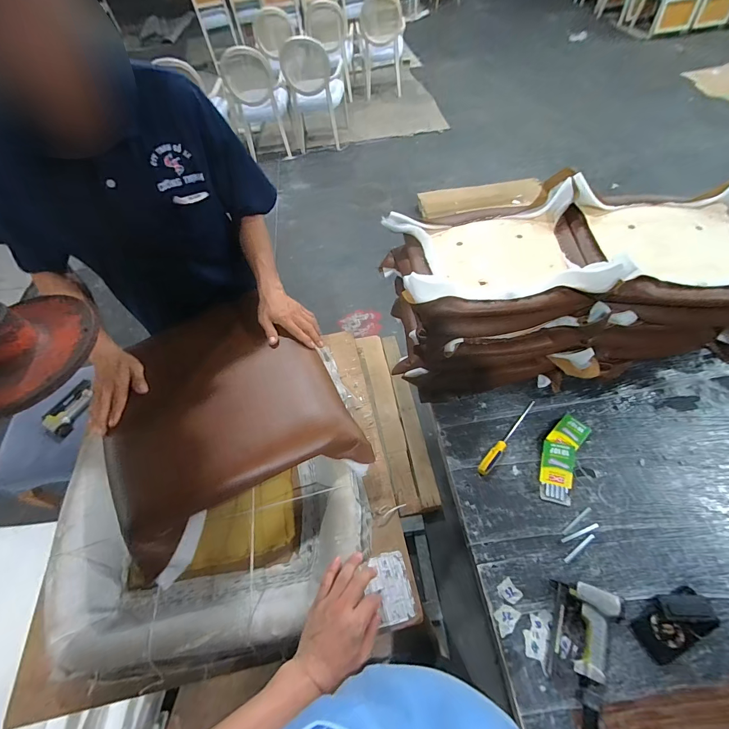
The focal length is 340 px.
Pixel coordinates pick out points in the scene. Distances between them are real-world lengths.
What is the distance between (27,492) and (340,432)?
4.228ft

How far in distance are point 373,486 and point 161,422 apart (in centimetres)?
41.8

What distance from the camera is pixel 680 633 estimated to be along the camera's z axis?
2.354 ft

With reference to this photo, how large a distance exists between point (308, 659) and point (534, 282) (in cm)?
87.8

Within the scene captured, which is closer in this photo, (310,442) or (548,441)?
(310,442)

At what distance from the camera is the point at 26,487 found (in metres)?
1.176

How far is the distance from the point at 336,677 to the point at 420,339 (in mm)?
697

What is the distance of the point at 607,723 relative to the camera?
0.638 meters

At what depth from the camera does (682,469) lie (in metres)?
0.895

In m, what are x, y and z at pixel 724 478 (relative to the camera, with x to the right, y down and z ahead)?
(0.910, 0.289, 0.870)

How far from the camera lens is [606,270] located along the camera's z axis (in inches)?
29.82

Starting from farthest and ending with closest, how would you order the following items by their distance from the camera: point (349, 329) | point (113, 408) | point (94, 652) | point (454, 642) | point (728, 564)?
point (349, 329)
point (454, 642)
point (728, 564)
point (113, 408)
point (94, 652)

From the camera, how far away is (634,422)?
0.973 metres

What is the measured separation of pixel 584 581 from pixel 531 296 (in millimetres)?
674

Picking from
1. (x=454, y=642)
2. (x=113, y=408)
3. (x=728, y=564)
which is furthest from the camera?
(x=454, y=642)

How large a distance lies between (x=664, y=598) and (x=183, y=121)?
1.343 m

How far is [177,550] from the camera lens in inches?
22.58

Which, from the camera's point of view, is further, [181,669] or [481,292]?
[481,292]

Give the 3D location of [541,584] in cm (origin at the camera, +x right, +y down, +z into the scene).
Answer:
(40.7, 50.7, 79.3)

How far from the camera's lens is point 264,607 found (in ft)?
1.750

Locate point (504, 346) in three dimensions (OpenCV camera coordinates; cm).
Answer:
(38.5, -5.0, 94.5)

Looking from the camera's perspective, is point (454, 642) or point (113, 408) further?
point (454, 642)

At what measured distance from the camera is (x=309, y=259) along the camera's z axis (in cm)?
249.7
